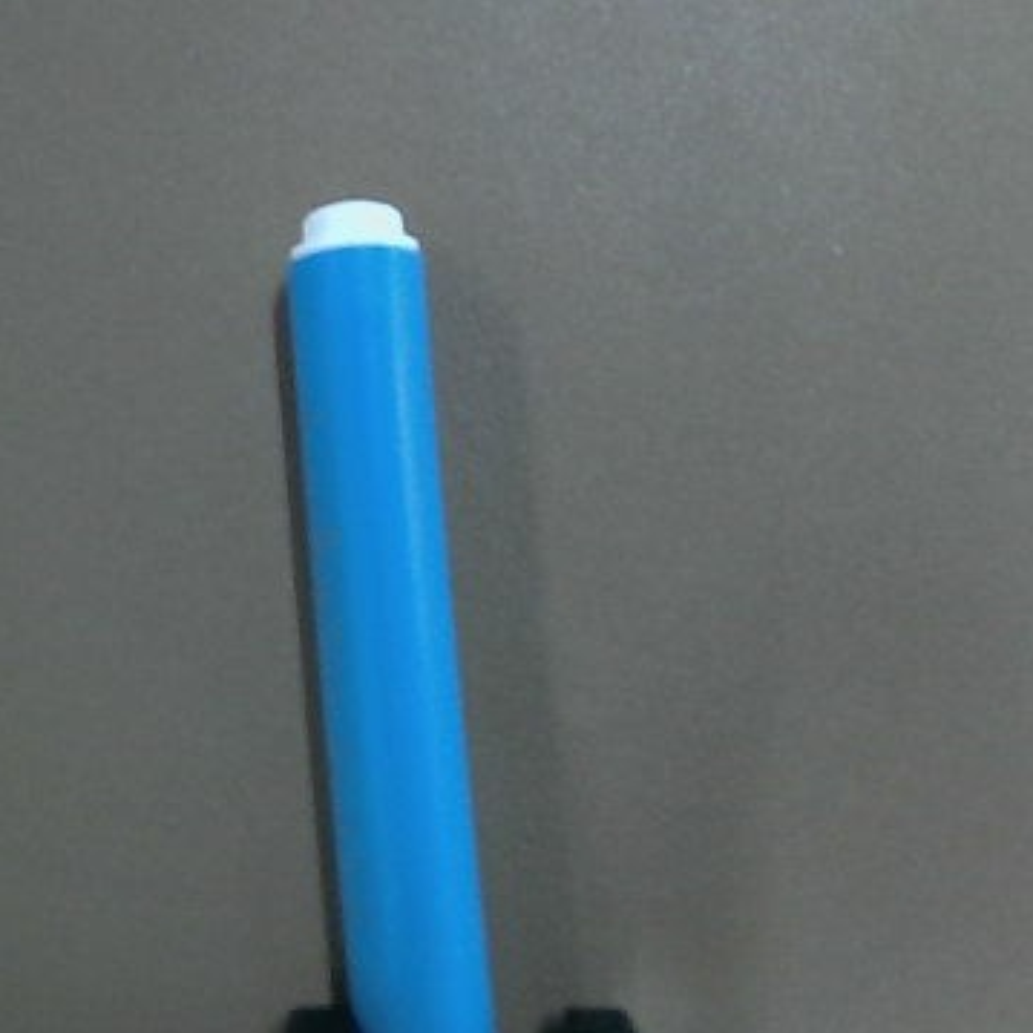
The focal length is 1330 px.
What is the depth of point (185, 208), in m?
0.16
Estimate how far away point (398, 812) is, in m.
0.14
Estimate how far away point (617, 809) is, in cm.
15.5
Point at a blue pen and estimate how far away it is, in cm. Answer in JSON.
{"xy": [404, 827], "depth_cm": 14.0}
